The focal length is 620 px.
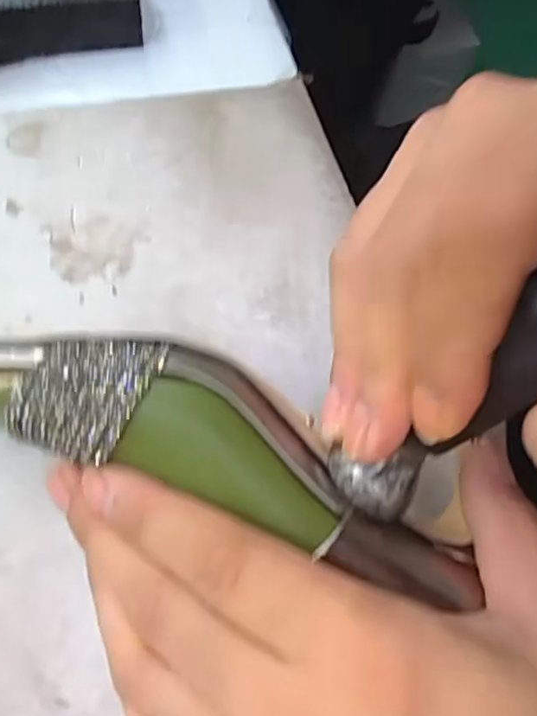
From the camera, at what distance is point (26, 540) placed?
22.9 centimetres

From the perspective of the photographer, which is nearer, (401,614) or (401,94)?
(401,614)

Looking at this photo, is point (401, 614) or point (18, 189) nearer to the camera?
point (401, 614)

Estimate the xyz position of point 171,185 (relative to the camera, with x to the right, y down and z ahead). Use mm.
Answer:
(-46, -82, 282)

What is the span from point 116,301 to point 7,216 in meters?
0.067

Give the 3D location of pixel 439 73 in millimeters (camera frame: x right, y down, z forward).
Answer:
(279, -469, 982)

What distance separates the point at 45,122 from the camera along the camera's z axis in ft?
0.942

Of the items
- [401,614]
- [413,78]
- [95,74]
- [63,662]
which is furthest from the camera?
[413,78]

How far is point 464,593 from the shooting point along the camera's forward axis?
0.188 meters

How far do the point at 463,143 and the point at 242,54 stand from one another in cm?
20.3

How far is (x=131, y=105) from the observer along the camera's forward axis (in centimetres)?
29.6

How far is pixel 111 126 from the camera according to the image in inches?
11.41

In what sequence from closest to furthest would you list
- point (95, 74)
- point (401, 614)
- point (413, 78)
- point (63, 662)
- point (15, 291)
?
point (401, 614) < point (63, 662) < point (15, 291) < point (95, 74) < point (413, 78)

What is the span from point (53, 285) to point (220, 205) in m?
0.084

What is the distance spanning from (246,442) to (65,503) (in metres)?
0.063

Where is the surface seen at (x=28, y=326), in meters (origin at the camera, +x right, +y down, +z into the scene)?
(-0.102, -0.014, 0.257)

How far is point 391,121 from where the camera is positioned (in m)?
1.018

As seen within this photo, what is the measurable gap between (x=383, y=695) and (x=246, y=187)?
0.693ft

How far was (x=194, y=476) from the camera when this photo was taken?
17.6 cm

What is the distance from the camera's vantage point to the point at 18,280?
0.264 metres

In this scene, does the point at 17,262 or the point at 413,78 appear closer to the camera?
the point at 17,262

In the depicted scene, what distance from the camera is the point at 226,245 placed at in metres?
0.277
